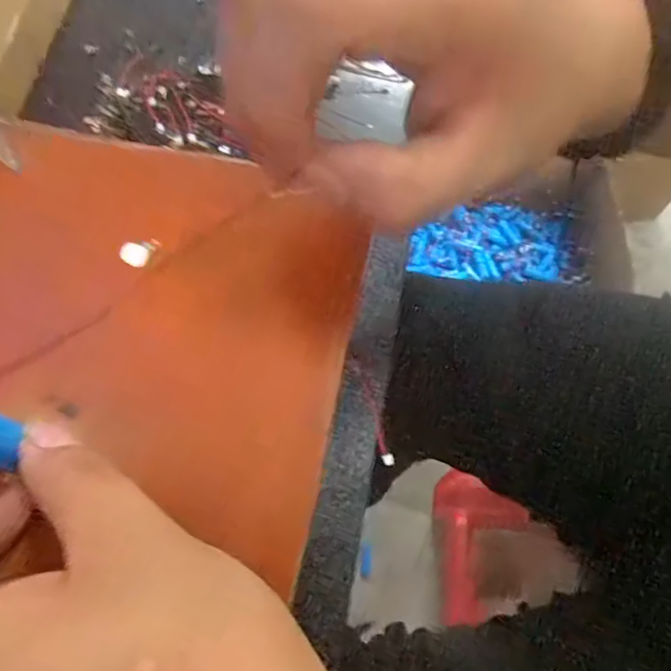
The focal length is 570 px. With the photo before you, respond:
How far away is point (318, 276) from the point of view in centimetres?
20.3

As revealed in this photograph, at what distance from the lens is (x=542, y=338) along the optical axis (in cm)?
47.2

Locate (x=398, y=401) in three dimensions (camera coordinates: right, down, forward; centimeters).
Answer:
(5.5, 5.8, 50.1)

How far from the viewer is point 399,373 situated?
0.500 metres

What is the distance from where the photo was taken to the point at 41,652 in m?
0.112

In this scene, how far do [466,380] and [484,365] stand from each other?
0.021 m

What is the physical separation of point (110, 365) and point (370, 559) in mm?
821

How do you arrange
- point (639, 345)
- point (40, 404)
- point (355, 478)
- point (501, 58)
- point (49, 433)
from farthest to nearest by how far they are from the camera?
point (639, 345), point (355, 478), point (40, 404), point (49, 433), point (501, 58)

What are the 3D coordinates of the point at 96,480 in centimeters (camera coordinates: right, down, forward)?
(-6.2, 3.8, 14.8)

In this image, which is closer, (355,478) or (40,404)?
(40,404)

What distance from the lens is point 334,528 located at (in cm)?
28.8

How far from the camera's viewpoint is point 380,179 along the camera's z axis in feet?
0.481

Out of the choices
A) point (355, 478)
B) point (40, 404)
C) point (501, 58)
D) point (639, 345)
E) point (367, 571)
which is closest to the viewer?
point (501, 58)

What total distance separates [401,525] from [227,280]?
839 millimetres

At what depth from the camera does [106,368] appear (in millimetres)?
202

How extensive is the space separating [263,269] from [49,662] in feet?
0.431

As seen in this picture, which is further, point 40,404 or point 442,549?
point 442,549

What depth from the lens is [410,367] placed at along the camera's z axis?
0.500 meters

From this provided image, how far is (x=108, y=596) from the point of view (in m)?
0.123

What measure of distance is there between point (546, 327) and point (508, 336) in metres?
0.030

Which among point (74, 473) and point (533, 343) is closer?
point (74, 473)

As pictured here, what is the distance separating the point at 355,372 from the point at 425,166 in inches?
7.23

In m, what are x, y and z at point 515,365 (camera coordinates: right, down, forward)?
(0.152, 0.026, 0.482)
